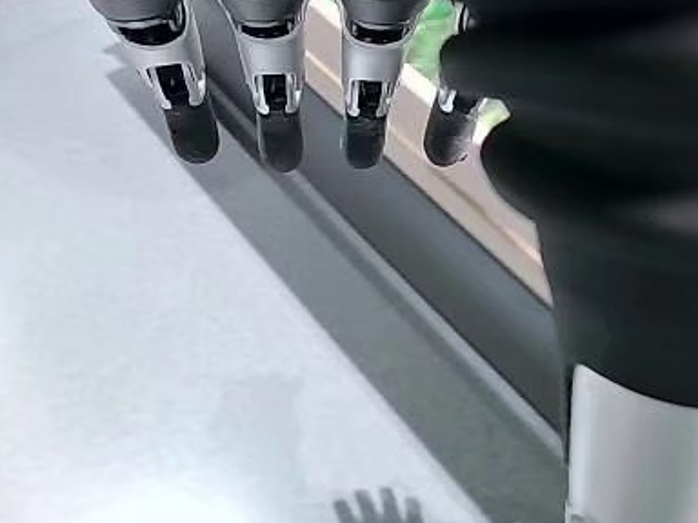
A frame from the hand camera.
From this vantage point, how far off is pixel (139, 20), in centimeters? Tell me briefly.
Its depth is about 11.3 centimetres.
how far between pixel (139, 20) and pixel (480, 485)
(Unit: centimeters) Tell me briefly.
My estimate is 65.8 centimetres.
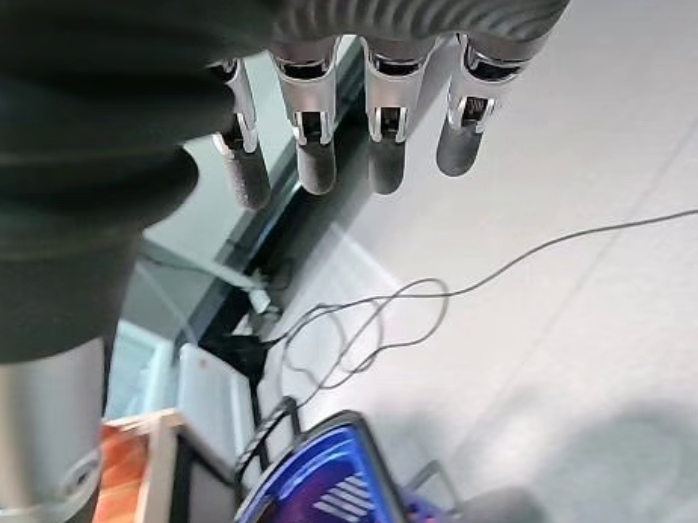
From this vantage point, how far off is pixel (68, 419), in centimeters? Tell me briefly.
Its depth is about 7.0 centimetres.
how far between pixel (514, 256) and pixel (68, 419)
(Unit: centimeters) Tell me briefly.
My estimate is 101.9 centimetres.
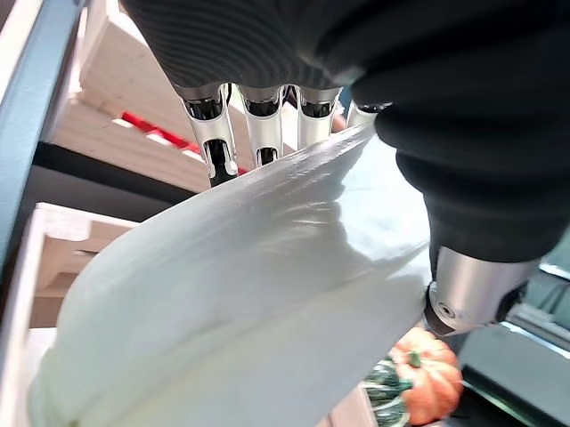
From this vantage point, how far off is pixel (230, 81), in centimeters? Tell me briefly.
Its depth is about 8.4 centimetres.
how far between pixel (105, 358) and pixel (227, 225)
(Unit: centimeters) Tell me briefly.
My estimate is 6.2 centimetres.
